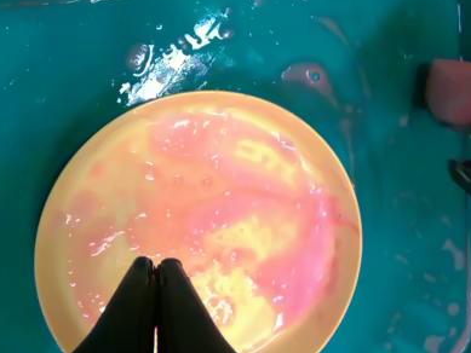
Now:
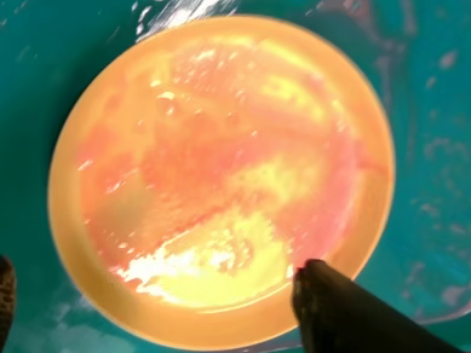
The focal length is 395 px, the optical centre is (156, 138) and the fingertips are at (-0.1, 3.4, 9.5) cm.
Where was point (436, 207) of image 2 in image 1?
[408, 257]
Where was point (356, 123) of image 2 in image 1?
[324, 182]
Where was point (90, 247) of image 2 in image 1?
[76, 310]
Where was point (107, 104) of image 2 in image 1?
[91, 171]
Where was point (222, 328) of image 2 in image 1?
out of view
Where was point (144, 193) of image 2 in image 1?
[128, 255]
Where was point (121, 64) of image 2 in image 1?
[104, 134]
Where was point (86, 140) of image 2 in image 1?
[72, 205]
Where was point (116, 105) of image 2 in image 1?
[100, 172]
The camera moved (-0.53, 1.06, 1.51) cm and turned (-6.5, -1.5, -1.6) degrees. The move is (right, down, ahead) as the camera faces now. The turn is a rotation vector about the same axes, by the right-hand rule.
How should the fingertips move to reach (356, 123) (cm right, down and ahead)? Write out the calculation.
In image 1: (324, 182)
Lens distortion: small
With the camera's turn undone = (324, 182) rotated by (6.5, 1.5, 1.6) degrees = (334, 142)
Disparity in x = 334 - 356 = -22 px
Pixels from centre = 334 - 156 = 178 px
Depth = (focal length * move right - pixels from centre * move ahead) / disparity = (395 * (-0.53) - 178 * 1.51) / (-22) = (-209.35 - 268.78) / (-22) = -478.13 / (-22) = 21.7 cm
Right of the camera = (x - centre x) * depth / focal length = (356 - 156) * 21.7 / 395 = 11.0 cm
Down from the camera = (y - centre y) * depth / focal length = (123 - 138) * 21.7 / 395 = -0.8 cm
Offset = (right, down, depth) - fingertips = (11.0, -0.8, 21.7) - (-0.1, 3.4, 9.5) = (11.1, -4.2, 12.2) cm
Between the fingers? no
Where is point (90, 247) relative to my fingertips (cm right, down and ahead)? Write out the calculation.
In image 1: (76, 310)
Lens distortion: small
With the camera's turn undone = (76, 310) rotated by (6.5, 1.5, 1.6) degrees = (86, 256)
Disparity in y = 256 - 247 = 9 px, too small to triangulate
Depth by eye ≈ 22.3 cm
Right of the camera = (x - centre x) * depth / focal length = (90 - 156) * 22.3 / 395 = -3.7 cm
Down from the camera = (y - centre y) * depth / focal length = (247 - 138) * 22.3 / 395 = 6.2 cm
Offset = (right, down, depth) - fingertips = (-3.7, 6.2, 22.3) - (-0.1, 3.4, 9.5) = (-3.6, 2.8, 12.8) cm
Between the fingers? no
